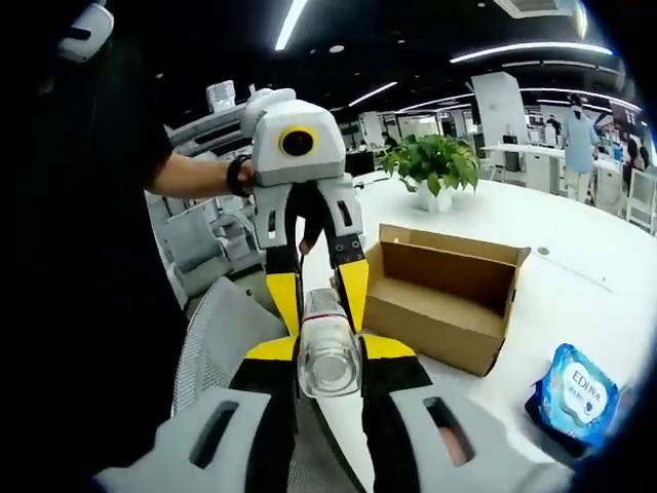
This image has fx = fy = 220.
Which has the larger distance to the camera, the surface at (482, 359) or the surface at (360, 356)?
the surface at (482, 359)

Which has the larger distance to the camera, the surface at (257, 355) or the surface at (192, 234)?
the surface at (192, 234)

Which has the larger distance to the camera, the surface at (187, 161) or the surface at (491, 180)?
the surface at (491, 180)

Quick one: depth of the surface at (471, 339) (millimetres)?
about 193 millimeters

